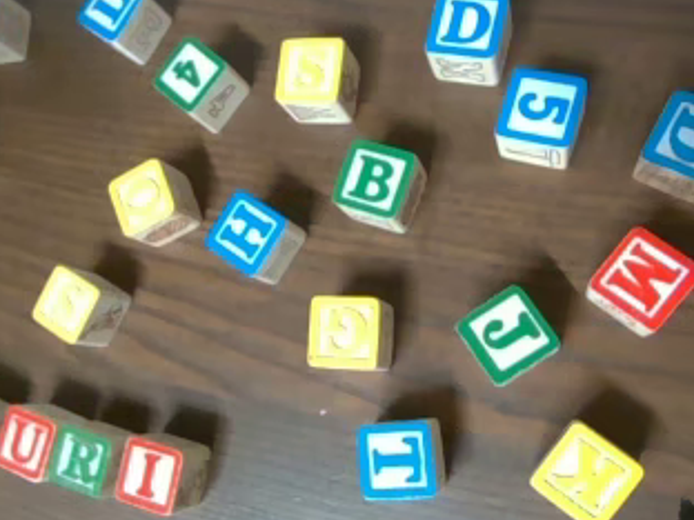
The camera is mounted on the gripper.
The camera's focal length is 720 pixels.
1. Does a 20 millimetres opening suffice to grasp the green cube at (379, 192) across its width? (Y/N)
N.
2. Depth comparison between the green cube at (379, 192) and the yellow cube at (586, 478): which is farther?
green cube
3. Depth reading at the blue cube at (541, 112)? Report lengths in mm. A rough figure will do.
290
